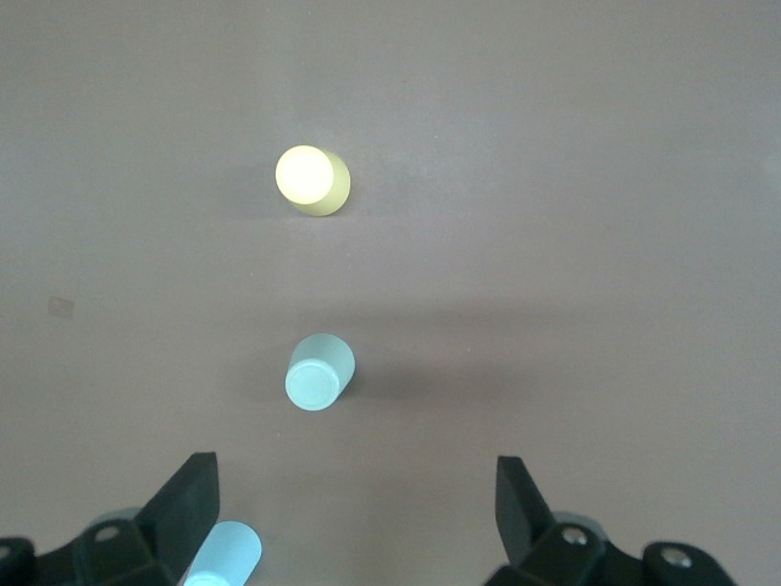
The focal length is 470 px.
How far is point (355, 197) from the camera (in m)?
0.54
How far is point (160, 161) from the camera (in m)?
0.54
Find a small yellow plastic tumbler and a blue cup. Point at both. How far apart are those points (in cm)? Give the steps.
Small yellow plastic tumbler: pixel (313, 177), depth ≈ 45.9 cm
Blue cup: pixel (321, 369), depth ≈ 48.4 cm
Gap across the image ≈ 19.0 cm
Depth gap = 48.4 - 45.9 = 2.5 cm
Total distance = √(gap across the image² + depth gap²) = √(19.0² + 2.5²) = 19.2 cm
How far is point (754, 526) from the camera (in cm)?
59.2
